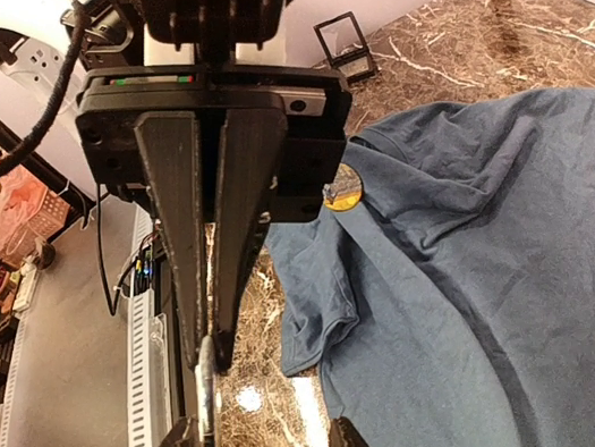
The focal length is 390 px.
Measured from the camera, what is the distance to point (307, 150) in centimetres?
15.0

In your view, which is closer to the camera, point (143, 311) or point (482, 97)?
point (482, 97)

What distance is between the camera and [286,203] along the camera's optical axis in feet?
0.539

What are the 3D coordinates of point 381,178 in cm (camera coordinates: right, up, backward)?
(7.6, 4.1, -34.6)

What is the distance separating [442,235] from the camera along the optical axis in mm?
338

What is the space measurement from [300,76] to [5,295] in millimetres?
3196

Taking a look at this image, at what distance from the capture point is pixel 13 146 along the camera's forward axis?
610mm

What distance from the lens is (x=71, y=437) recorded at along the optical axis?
1.308ft

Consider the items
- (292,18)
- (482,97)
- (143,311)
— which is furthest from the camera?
(292,18)

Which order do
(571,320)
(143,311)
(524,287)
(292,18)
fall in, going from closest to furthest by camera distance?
(571,320) < (524,287) < (143,311) < (292,18)

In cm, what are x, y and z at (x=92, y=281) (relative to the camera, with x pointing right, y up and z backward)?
(-34.6, -9.8, -58.9)

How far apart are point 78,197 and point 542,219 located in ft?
2.702

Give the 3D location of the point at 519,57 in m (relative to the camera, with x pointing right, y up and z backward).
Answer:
(0.297, 0.219, -0.428)

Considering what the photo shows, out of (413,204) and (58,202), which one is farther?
(58,202)

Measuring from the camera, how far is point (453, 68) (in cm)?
47.5

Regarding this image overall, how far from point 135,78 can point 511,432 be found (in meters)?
0.287

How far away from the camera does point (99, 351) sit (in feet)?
1.560

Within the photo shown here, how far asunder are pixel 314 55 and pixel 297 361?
0.587 m

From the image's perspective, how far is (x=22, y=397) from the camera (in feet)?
1.651

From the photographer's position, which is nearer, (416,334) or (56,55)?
(416,334)

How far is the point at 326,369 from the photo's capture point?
0.315 meters

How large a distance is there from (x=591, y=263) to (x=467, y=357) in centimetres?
13.3

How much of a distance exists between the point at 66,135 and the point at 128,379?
51.1cm
